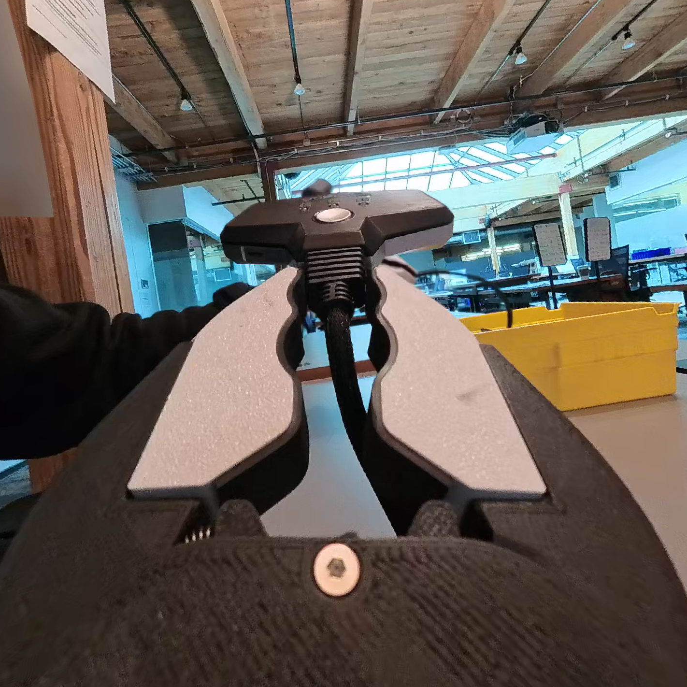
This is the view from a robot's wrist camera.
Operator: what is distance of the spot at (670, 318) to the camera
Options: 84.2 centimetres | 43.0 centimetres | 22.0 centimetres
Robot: 43.0 centimetres
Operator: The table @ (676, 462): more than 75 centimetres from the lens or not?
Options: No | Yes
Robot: No
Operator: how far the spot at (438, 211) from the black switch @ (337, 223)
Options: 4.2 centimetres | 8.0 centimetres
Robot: 4.2 centimetres
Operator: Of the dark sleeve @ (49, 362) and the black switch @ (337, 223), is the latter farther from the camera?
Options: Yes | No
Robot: No
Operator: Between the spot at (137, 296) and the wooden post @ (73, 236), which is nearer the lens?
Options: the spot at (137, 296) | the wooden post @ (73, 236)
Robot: the wooden post @ (73, 236)
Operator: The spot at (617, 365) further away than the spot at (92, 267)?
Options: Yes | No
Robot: No
